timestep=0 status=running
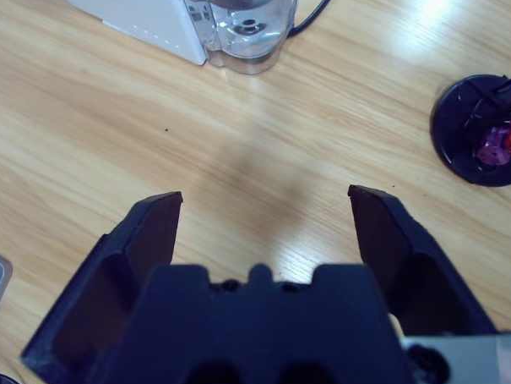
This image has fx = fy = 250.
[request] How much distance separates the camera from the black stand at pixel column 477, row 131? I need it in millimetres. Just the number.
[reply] 220
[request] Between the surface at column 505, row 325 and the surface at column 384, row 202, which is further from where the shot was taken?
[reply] surface at column 505, row 325
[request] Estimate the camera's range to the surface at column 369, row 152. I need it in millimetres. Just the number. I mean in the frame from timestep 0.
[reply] 246
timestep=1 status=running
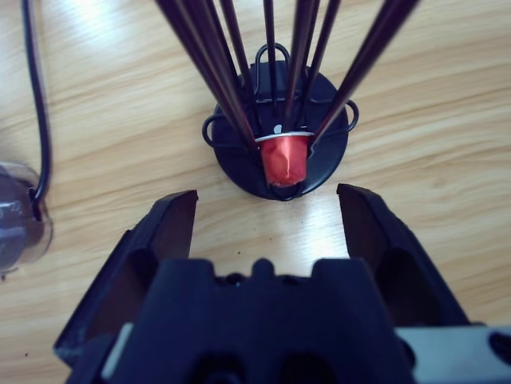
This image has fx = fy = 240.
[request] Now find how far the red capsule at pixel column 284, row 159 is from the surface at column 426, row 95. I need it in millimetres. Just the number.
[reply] 150
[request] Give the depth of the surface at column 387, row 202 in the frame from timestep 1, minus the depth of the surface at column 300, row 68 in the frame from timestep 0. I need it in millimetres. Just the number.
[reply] -64
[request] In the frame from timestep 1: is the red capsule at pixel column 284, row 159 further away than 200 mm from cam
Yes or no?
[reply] no
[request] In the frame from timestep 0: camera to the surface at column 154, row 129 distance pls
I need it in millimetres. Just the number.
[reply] 261
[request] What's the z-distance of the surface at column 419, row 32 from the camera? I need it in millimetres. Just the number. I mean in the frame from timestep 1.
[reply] 192
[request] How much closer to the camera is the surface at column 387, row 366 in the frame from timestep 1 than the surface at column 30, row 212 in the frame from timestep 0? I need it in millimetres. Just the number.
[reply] 217
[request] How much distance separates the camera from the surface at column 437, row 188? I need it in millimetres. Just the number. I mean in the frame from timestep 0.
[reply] 238
